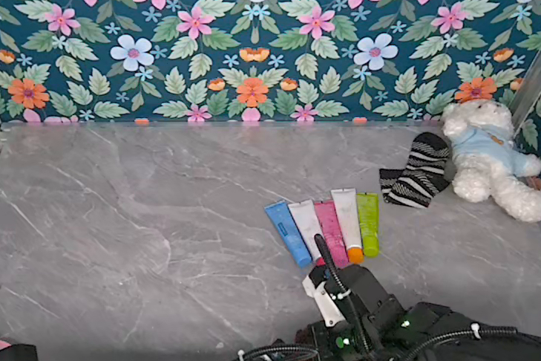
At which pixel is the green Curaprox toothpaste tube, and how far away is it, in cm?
(369, 203), 108.0 cm
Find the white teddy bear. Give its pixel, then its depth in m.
(489, 166), 1.044 m
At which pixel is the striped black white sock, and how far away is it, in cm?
(430, 167), 111.9 cm
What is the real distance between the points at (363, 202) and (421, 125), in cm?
30.8
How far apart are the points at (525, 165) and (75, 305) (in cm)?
91.0
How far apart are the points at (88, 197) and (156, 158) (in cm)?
16.6
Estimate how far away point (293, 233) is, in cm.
102.6
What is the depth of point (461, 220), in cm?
107.0
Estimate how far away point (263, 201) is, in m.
1.092
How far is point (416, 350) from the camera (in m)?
0.603
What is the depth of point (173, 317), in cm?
93.8
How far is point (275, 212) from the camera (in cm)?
106.8
